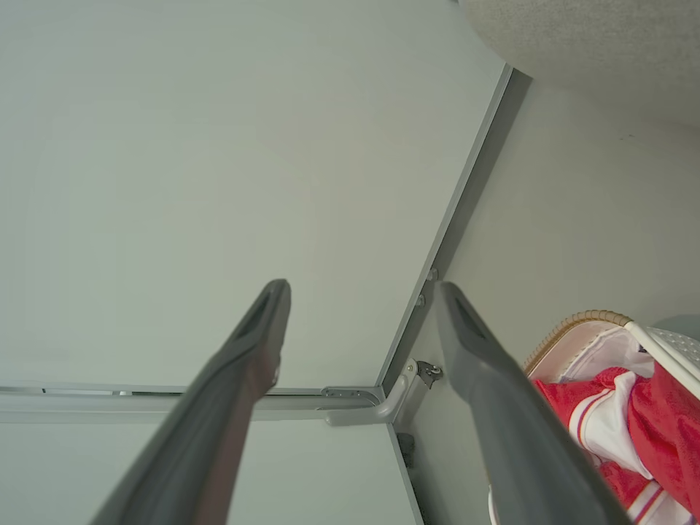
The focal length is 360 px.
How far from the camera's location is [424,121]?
664mm

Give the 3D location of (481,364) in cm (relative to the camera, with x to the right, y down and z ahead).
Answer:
(2.9, 2.3, 8.0)

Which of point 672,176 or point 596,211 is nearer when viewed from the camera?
point 672,176

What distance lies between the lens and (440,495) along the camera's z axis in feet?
2.668

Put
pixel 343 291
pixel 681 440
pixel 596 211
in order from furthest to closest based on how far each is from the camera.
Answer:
pixel 343 291 → pixel 596 211 → pixel 681 440

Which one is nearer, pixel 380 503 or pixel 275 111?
pixel 275 111

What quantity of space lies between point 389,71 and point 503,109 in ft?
0.943

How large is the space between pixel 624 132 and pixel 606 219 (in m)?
0.123

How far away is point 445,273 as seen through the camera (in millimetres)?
887

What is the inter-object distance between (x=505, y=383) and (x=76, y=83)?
71.4cm

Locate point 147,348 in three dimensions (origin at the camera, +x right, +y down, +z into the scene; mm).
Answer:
(-470, 201, 825)

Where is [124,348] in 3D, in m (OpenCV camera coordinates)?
(-0.517, 0.198, 0.812)

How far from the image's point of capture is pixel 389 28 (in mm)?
575

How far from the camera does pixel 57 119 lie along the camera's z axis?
1.807 ft

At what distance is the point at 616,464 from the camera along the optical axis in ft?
1.149

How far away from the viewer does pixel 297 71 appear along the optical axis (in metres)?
0.586

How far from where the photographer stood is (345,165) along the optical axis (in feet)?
2.243

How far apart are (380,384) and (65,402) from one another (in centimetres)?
77.3

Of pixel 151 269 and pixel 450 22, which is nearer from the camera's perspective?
pixel 450 22

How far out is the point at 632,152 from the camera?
47.5 centimetres

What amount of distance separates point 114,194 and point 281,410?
1.994ft

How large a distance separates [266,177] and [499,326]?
1.726 ft

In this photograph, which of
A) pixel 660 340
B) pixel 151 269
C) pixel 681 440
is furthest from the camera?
pixel 151 269
